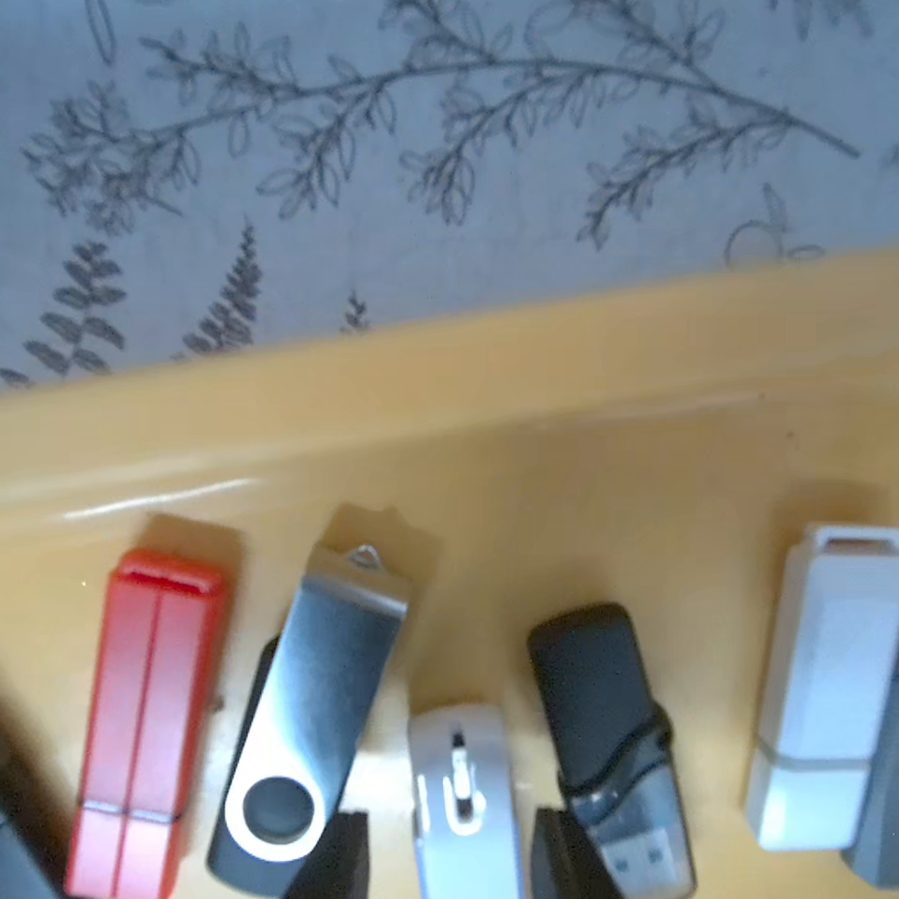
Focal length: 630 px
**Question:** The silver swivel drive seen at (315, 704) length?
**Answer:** 0.057 metres.

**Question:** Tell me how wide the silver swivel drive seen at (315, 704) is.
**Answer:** 0.018 metres.

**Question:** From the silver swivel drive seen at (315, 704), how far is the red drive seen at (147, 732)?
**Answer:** 0.027 metres.

